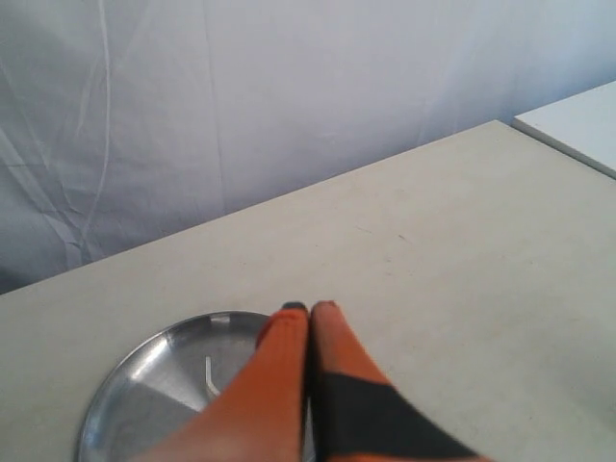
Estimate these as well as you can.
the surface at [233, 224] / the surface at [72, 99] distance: 28.0 cm
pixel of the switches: can't see any switches
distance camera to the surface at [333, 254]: 68.9 cm
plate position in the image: [155, 390]
